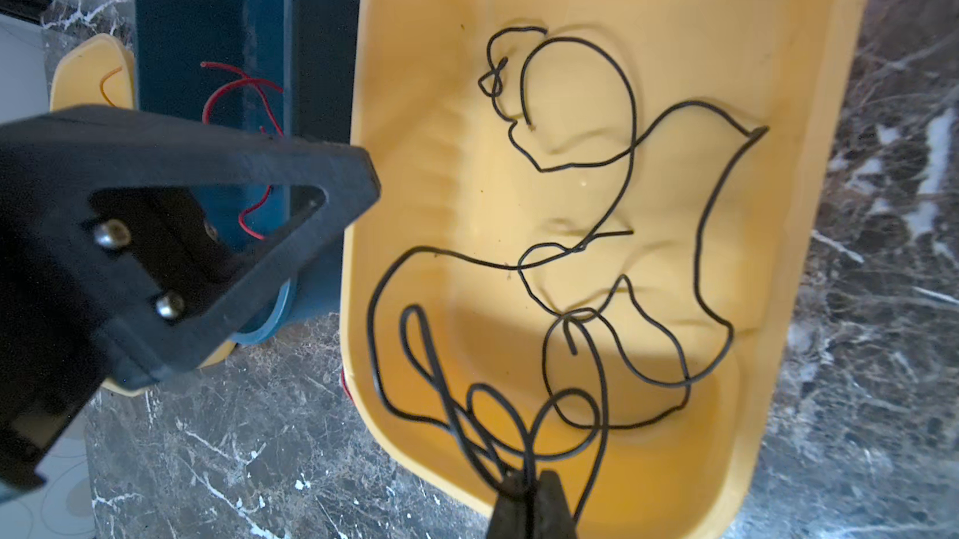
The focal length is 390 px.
Give me the depth of the yellow tray at (x=725, y=16). Give it in inches.
5.9 inches.
How far left or right of the fingertips is the yellow tray at (x=725, y=16), in inches?
3.0 inches to the right.
Which way in the onboard image, up or down, gets the tool pointing at the yellow tray at (x=725, y=16)?
Up.
